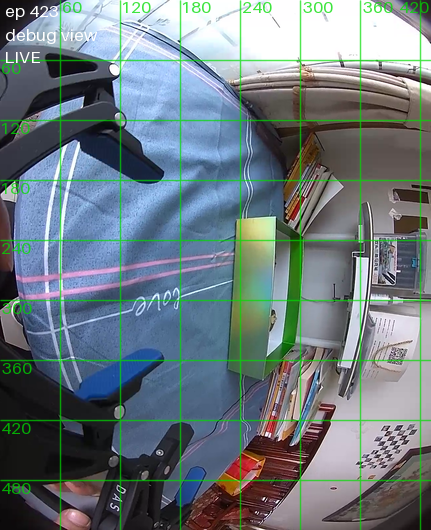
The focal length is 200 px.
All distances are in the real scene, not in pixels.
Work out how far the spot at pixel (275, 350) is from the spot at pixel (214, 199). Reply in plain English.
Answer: It's about 356 millimetres.
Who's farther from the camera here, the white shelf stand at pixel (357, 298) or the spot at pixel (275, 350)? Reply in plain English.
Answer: the spot at pixel (275, 350)
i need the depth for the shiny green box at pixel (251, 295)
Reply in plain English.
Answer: Its depth is about 323 millimetres.
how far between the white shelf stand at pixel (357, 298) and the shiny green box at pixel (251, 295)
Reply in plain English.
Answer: Estimated: 227 millimetres.
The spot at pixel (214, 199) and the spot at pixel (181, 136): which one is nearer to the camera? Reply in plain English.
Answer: The spot at pixel (181, 136) is the nearer one.
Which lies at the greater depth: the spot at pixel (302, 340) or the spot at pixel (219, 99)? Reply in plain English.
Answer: The spot at pixel (302, 340) lies farther out.
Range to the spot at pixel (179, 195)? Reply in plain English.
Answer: About 236 millimetres.
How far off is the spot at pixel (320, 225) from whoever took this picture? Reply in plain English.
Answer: Approximately 623 millimetres.
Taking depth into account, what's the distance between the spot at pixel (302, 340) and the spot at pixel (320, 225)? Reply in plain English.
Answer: 394 millimetres or so.
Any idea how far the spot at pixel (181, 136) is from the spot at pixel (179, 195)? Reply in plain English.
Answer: About 87 millimetres.
